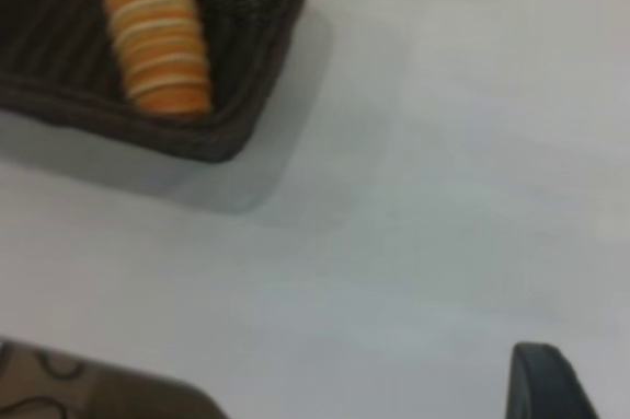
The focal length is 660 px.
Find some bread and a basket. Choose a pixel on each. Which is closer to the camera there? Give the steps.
Bread: pixel (159, 34), depth ≈ 46.4 cm
Basket: pixel (247, 89), depth ≈ 40.3 cm
Depths: 40.3 < 46.4
Closer to the camera: basket
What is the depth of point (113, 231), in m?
0.464
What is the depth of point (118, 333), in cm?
43.3
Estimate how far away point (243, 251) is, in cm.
45.8
